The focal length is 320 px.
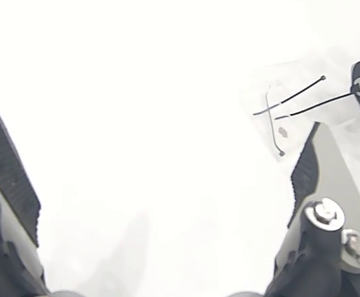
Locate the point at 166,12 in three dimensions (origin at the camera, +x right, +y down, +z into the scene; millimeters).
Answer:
(-17, -176, 398)

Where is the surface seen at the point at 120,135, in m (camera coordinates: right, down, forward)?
(-0.051, -0.011, 0.275)

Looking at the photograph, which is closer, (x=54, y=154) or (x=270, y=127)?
(x=54, y=154)

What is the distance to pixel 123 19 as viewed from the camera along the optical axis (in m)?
0.358

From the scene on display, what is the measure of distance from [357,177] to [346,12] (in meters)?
0.391

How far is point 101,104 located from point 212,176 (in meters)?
0.119

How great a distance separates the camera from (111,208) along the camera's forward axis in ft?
0.785

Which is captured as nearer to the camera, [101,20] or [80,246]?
[80,246]

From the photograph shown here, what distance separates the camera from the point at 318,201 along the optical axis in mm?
94

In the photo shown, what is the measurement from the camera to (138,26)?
36.2 cm

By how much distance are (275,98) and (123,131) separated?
207 millimetres

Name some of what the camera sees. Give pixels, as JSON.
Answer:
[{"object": "zip tie", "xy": [315, 105]}]

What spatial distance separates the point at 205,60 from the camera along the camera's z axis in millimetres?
378

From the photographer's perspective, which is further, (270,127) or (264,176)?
(270,127)

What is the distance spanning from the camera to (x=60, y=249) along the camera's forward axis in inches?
8.28

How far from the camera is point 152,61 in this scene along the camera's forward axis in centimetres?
34.0

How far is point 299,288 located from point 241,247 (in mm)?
204

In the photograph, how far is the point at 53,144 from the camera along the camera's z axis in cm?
24.4
